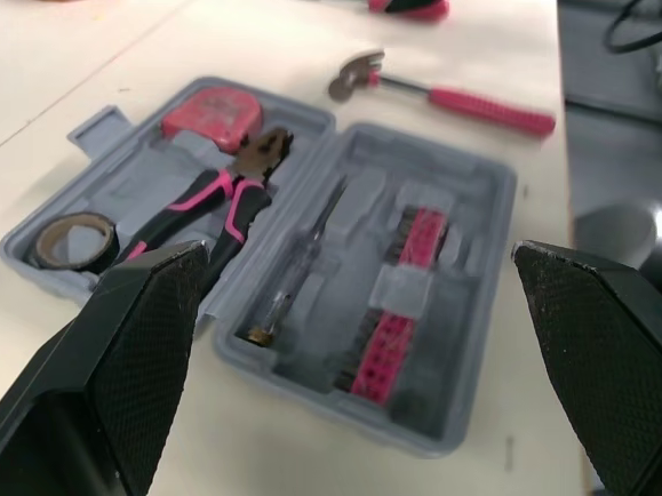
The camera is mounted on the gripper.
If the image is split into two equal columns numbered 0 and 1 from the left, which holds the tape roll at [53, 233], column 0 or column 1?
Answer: column 0
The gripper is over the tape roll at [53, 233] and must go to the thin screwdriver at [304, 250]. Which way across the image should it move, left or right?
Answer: right
